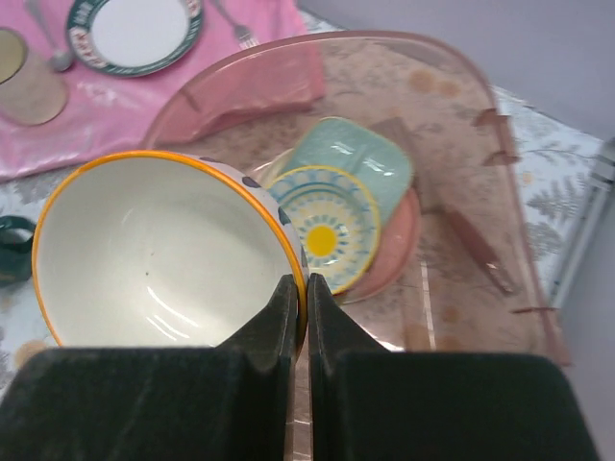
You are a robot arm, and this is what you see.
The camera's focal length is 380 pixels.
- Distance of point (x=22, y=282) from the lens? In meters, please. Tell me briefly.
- Depth: 0.458 m.
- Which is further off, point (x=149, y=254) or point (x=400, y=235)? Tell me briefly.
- Probably point (x=400, y=235).
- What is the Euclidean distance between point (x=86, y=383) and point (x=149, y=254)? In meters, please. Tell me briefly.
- They're about 0.157 m apart.
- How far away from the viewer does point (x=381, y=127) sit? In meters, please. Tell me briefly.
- 0.510 m from the camera.
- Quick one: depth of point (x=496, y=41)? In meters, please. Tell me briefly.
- Estimated at 0.479 m.
